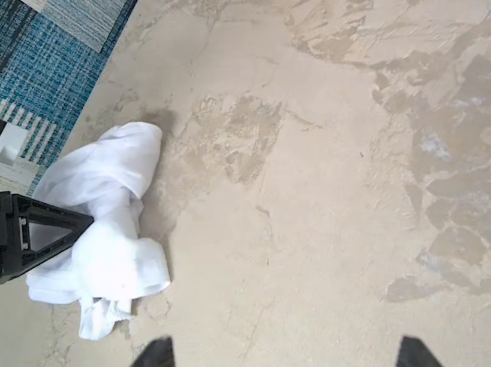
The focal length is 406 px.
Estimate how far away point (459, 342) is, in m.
0.218
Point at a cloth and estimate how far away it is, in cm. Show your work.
Pixel: (113, 253)
Opposite edges: (90, 143), (102, 338)
Size in pixels = √((102 - 90)² + (338 - 143)²) = 195 px
Actual size ≈ 19.2 cm
Depth = focal length · actual size / size in pixels = 406 · 19.2 / 195 = 40.0 cm
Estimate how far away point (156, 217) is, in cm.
42.0
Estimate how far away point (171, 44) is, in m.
0.559
